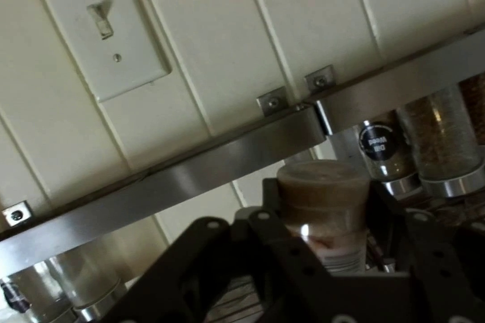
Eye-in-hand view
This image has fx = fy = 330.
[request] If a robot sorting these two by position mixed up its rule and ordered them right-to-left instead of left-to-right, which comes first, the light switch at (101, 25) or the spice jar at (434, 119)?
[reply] the spice jar
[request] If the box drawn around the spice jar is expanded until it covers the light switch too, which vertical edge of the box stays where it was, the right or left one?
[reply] right
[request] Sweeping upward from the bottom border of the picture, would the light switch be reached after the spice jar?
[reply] yes
